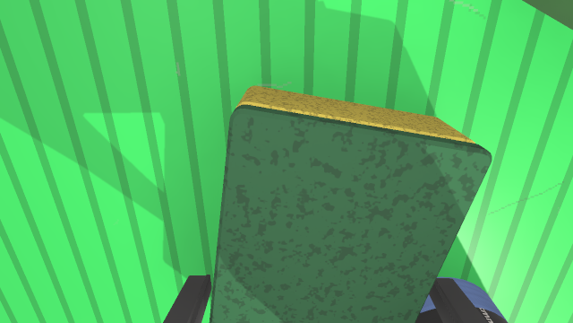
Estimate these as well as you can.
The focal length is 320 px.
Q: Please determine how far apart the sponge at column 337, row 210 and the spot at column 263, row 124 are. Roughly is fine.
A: 3 cm.
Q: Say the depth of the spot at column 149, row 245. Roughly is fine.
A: 13 cm.
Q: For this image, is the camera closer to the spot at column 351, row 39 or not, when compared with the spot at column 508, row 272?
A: Yes.
